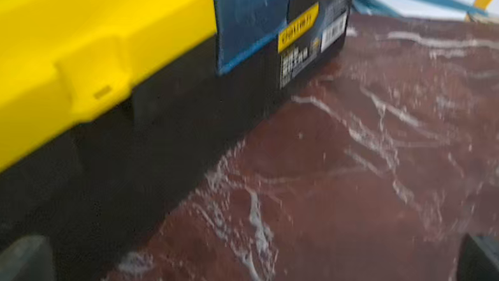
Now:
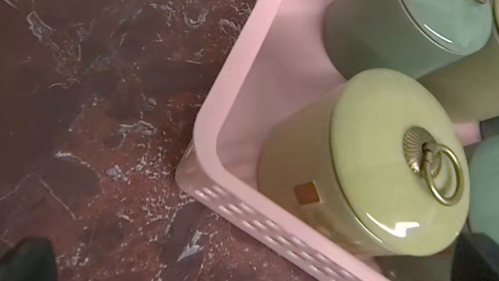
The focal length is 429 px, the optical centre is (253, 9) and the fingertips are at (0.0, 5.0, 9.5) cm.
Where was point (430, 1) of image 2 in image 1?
out of view
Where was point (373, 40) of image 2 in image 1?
out of view
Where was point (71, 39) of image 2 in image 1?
[429, 203]
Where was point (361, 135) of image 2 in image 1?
out of view
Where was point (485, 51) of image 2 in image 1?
out of view
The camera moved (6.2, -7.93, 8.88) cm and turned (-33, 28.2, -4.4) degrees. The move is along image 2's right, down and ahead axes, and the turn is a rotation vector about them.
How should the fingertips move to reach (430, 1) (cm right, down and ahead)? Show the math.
Match in image 1: out of view, so can't triangulate
Depth ≈ 25.5 cm
Right of the camera = (x − centre x) × depth / focal length = (430 − 253) × 25.5 / 429 = 10.5 cm
Down from the camera = (y − centre y) × depth / focal length = (1 − 9) × 25.5 / 429 = -0.5 cm
Offset = (right, down, depth) − fingertips = (10.5, -0.5, 25.5) − (0.0, 5.0, 9.5) = (10.5, -5.5, 16.0) cm
Is that point where the fingertips would close? no
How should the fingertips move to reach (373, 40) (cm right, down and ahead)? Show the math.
Match in image 1: out of view, so can't triangulate
Depth ≈ 27.7 cm
Right of the camera = (x − centre x) × depth / focal length = (373 − 253) × 27.7 / 429 = 7.7 cm
Down from the camera = (y − centre y) × depth / focal length = (40 − 9) × 27.7 / 429 = 2.0 cm
Offset = (right, down, depth) − fingertips = (7.7, 2.0, 27.7) − (0.0, 5.0, 9.5) = (7.7, -3.0, 18.2) cm
Is that point where the fingertips would close? no
